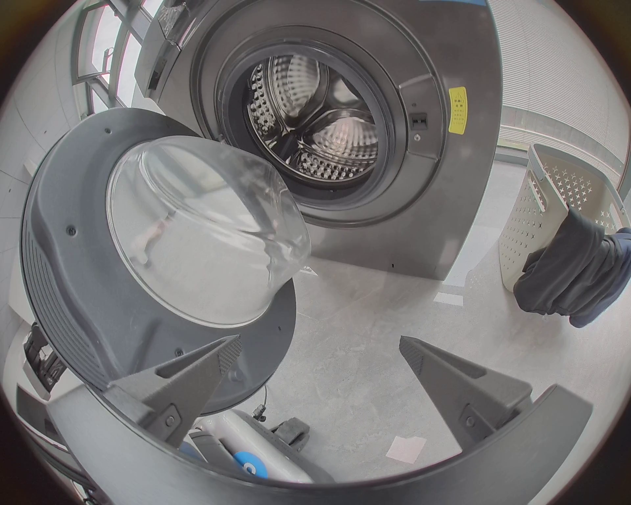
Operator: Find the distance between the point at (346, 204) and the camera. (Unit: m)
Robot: 0.35 metres, roughly.
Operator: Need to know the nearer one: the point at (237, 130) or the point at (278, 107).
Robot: Should be the point at (237, 130).
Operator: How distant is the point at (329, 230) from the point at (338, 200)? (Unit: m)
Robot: Close to 0.12 metres.
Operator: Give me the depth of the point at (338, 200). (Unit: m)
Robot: Approximately 0.35 metres.
